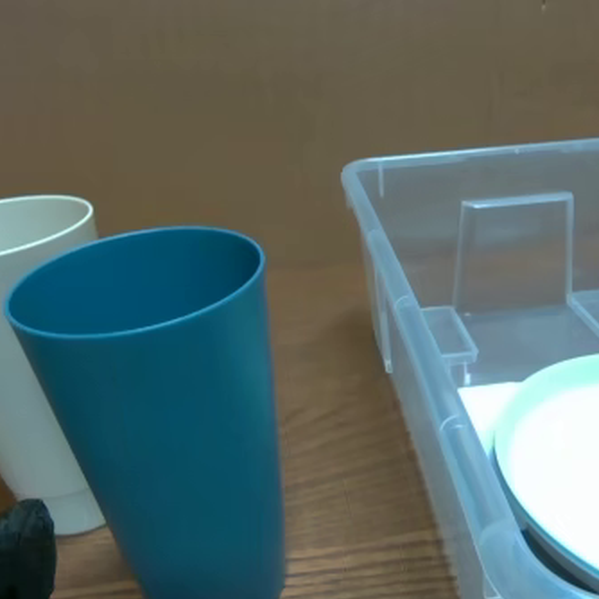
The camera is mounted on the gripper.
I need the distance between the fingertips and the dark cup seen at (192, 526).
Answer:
~5.5 inches.
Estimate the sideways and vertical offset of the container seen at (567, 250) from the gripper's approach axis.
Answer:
7.2 inches to the right, 3.3 inches down.
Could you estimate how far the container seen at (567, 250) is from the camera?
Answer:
~18.9 inches.
